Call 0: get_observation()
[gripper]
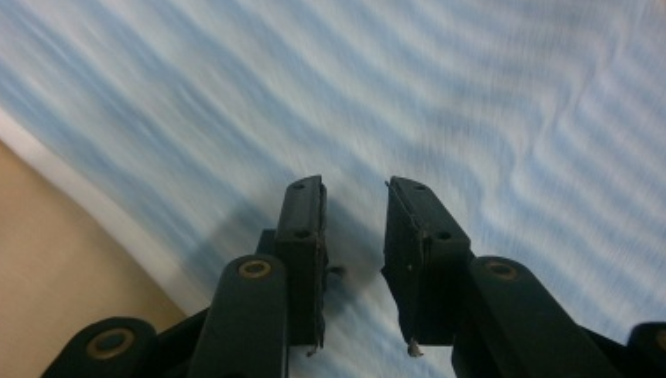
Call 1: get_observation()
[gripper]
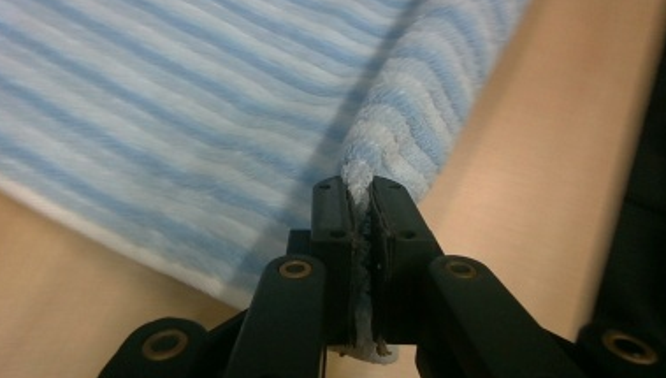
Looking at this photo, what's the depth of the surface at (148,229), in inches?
5.3
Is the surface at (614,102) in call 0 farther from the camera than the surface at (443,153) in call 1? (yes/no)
yes
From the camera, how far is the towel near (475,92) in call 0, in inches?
6.3
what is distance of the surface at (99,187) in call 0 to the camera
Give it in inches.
4.6
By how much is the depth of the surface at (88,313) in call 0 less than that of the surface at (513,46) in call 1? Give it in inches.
2.9
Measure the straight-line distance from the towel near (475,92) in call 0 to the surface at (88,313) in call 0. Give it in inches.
6.3
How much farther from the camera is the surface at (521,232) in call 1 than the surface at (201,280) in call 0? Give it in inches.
1.3
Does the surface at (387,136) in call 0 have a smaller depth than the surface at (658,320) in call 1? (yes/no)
yes
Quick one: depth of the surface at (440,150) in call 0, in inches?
5.9
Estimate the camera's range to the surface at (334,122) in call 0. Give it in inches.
5.6
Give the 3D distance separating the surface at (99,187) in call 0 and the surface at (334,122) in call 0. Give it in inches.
3.2
